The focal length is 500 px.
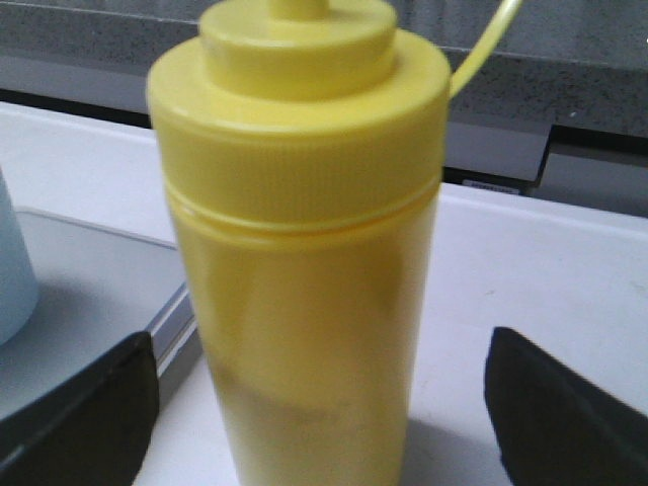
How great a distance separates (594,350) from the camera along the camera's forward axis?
0.800 feet

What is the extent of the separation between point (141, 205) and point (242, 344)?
265mm

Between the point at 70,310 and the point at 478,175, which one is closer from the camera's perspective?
the point at 70,310

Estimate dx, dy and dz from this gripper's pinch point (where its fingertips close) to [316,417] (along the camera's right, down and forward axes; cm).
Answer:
(-0.4, 1.6, 1.2)

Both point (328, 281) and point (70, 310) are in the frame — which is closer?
point (328, 281)

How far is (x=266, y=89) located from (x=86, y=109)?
44.5 centimetres

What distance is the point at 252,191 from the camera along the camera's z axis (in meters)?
0.09

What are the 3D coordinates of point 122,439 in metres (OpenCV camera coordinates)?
(-0.038, 0.040, 0.096)

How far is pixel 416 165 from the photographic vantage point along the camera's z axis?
95 millimetres

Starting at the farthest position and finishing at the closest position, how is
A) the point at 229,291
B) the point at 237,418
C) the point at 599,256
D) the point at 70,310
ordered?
1. the point at 599,256
2. the point at 70,310
3. the point at 237,418
4. the point at 229,291

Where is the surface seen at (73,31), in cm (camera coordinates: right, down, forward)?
(-20.0, -16.1, 40.8)

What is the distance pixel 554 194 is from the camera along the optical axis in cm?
35.0

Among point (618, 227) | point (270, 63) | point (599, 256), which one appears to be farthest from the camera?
point (618, 227)

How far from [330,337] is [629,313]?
0.719 ft

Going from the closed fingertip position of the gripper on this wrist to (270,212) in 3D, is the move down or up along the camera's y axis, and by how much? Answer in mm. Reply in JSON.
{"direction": "up", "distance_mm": 35}

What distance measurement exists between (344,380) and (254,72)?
0.07 m

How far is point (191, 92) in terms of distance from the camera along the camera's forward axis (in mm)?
91

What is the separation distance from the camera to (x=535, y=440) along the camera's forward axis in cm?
9.4

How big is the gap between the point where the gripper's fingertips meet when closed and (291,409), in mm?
20

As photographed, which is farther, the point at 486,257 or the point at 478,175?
the point at 478,175

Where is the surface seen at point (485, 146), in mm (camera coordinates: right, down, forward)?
(114, -59, 347)

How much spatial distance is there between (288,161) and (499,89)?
0.851 feet

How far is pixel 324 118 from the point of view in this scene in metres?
0.08

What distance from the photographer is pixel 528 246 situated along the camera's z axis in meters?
0.30

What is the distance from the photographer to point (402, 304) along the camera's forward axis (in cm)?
11.8

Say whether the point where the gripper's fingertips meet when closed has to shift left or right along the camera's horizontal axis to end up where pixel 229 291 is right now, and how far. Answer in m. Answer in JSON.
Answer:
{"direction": "left", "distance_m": 0.022}
